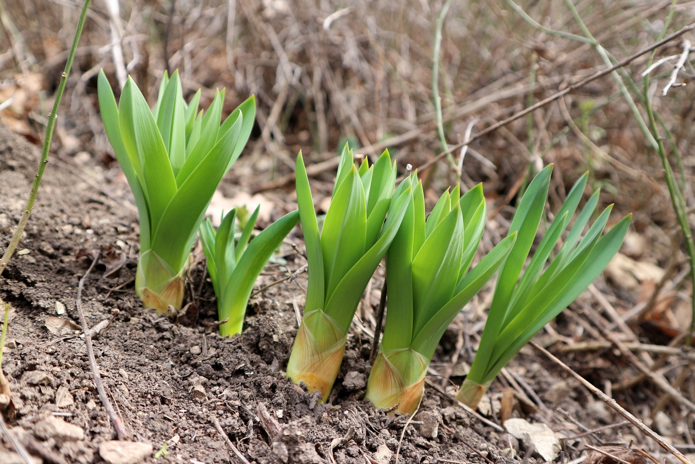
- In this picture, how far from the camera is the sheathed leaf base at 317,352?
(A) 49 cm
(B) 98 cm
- A
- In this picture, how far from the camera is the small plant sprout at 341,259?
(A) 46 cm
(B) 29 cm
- A
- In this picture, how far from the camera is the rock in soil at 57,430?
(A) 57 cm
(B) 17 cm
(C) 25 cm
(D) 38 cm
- D
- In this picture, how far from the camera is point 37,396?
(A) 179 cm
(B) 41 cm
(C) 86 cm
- B
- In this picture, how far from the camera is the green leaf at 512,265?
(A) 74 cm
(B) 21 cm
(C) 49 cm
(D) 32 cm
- C
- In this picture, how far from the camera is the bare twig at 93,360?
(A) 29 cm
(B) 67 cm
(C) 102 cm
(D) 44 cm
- D
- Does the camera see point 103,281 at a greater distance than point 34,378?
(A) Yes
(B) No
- A
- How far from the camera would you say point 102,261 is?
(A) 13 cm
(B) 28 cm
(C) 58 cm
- C
